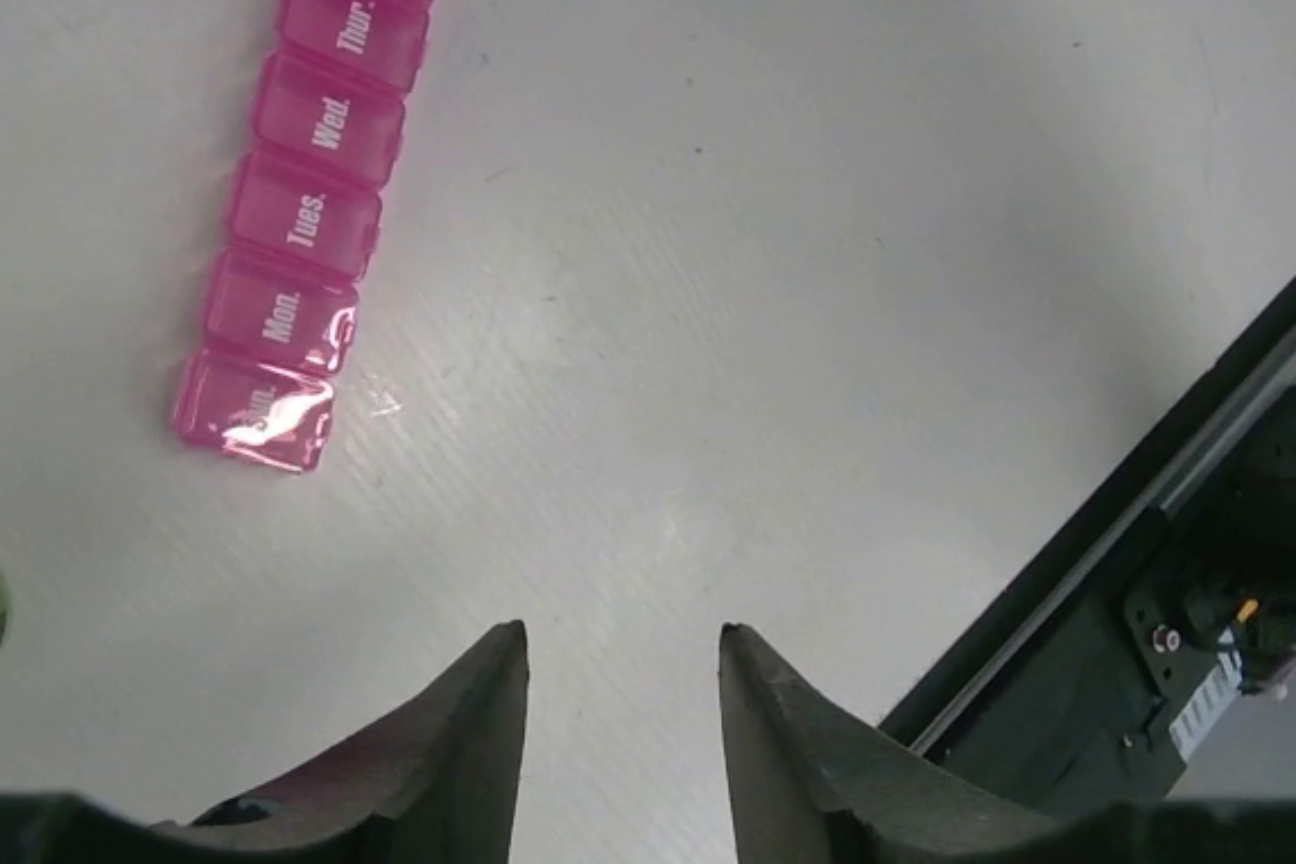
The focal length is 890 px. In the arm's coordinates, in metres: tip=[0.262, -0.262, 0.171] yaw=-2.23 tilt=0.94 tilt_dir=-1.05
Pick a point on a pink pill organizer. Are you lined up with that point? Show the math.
Pink pill organizer: pixel (256, 396)
Where the gripper would land if lowered straight down: (405, 573)
Gap right in the picture: about -0.047 m
Gap up in the picture: about 0.052 m
Picture right, in the arm's axes = (cos(yaw), sin(yaw)) = (cos(-2.23), sin(-2.23)) = (-0.612, -0.790)
Picture up, in the arm's axes = (-sin(yaw), cos(yaw)) = (0.790, -0.612)
Move = gap right * picture right + gap up * picture up = -0.047 * (-0.612, -0.790) + 0.052 * (0.790, -0.612) = (0.070, 0.005) m
Target = tip + move = (0.262, -0.262) + (0.070, 0.005) = (0.332, -0.257) m
Distance to move = sqrt(0.070^2 + 0.005^2) = 0.070 m
Lined up (within 0.02 m)? 0.070 >= 0.02, so no
